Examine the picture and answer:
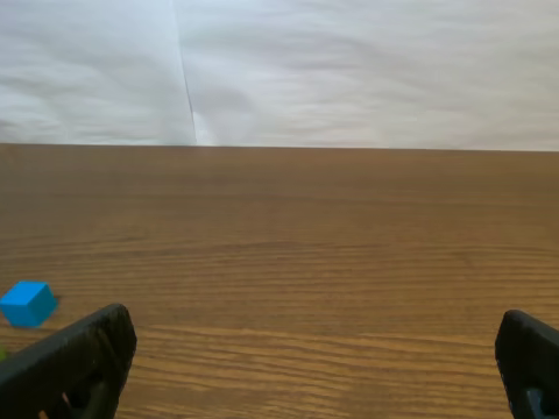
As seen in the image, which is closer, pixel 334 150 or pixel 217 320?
pixel 217 320

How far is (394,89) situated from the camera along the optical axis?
0.563m

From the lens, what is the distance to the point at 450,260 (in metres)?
0.378

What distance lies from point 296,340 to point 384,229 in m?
0.181

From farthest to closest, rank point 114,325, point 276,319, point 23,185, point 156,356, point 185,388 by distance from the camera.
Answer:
point 23,185, point 276,319, point 156,356, point 185,388, point 114,325

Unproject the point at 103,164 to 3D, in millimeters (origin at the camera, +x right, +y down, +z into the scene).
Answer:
(-272, -69, 617)

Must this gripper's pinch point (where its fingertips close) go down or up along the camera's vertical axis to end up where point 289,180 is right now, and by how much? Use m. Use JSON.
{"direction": "up", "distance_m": 0.072}

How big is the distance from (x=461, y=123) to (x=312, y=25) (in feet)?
0.894

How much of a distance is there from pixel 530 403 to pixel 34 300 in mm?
366

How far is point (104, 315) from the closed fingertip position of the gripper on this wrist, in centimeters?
5.1

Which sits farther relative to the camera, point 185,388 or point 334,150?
point 334,150

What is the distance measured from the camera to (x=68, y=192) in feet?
1.787

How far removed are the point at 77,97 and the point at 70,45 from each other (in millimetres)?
80

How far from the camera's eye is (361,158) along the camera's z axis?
58.9 cm

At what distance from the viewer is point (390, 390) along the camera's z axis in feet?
0.865

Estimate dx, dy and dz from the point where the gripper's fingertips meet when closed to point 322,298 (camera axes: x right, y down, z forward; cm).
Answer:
(3.0, 5.0, 24.7)

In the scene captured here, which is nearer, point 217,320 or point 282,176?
point 217,320

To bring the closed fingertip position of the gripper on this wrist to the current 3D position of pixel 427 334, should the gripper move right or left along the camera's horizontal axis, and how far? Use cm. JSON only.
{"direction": "right", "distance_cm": 11.3}

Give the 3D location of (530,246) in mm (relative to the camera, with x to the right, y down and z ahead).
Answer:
(271, 40, 387)

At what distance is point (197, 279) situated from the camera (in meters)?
0.378

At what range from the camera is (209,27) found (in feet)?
1.836

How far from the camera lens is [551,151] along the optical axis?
57.9 cm

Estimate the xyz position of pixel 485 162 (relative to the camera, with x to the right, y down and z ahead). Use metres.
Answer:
(0.317, -0.073, 0.560)

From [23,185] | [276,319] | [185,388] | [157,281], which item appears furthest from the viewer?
[23,185]

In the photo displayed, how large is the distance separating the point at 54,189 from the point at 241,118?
28.7 centimetres

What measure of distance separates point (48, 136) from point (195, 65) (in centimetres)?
30.9

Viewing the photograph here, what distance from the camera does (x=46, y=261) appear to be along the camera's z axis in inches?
16.49
